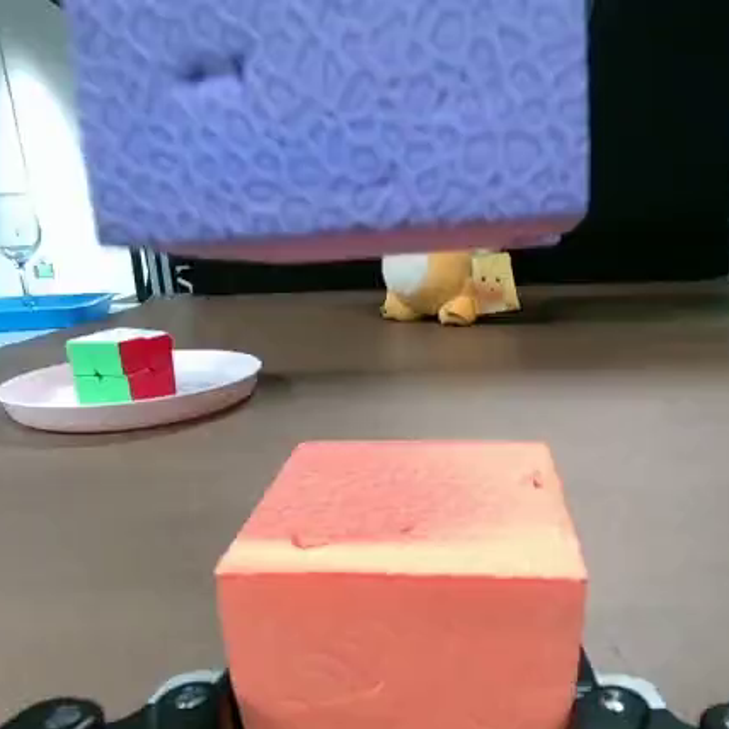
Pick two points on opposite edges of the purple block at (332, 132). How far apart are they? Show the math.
Real size ≈ 6.0 cm
Edges: (80, 132), (588, 132)
Apparent size = 588 - 80 = 508 px
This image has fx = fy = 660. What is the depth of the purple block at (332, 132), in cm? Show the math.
Distance from the camera = focal length × real size / apparent size = 660 × 6.0 / 508 = 7.8 cm
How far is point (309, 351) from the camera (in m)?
0.69
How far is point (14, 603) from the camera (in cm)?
23.6
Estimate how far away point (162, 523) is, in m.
0.30
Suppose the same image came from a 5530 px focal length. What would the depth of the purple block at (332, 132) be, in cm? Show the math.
Distance from the camera = focal length × real size / apparent size = 5530 × 6.0 / 508 = 65.3 cm
